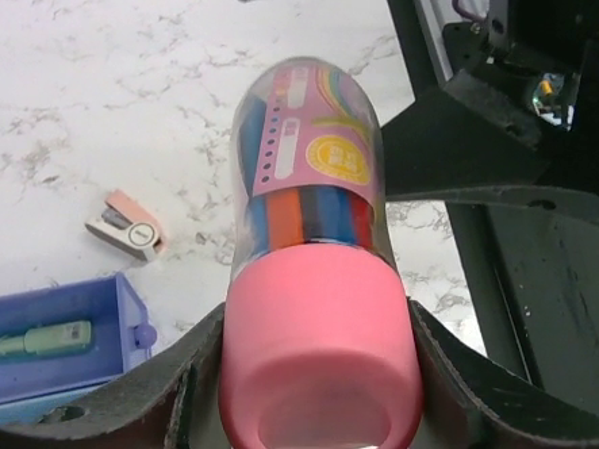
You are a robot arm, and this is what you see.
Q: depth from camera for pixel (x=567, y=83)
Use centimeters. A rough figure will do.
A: About 18 centimeters
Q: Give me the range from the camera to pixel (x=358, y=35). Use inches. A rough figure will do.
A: About 23 inches
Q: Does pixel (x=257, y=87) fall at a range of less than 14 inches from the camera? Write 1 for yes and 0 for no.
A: 1
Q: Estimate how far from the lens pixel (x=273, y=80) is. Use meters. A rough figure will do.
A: About 0.17 meters
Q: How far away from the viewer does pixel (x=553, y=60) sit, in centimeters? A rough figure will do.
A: About 18 centimeters
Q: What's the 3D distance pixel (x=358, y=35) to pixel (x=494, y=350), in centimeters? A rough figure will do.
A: About 36 centimeters
